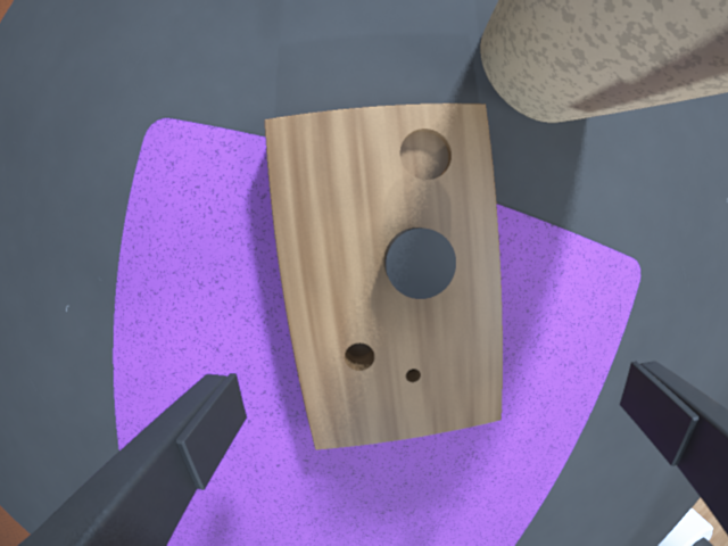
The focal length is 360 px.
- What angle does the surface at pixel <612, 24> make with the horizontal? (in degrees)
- 87°
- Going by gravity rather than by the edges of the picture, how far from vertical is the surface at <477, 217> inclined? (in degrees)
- 90°
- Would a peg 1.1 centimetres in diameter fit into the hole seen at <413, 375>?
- no
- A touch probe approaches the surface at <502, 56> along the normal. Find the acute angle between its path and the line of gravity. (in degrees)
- 84°
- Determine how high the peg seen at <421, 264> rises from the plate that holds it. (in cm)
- 0.9 centimetres
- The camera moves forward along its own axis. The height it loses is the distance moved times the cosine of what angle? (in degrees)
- 9°
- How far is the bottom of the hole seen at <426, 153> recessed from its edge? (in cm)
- 0.5 centimetres
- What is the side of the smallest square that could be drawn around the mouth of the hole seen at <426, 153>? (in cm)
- 1.9 centimetres
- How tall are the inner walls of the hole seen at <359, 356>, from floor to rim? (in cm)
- 1.4 centimetres
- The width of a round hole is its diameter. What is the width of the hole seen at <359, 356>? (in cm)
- 1.1 centimetres
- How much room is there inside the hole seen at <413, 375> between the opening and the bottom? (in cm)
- 1.0 centimetres
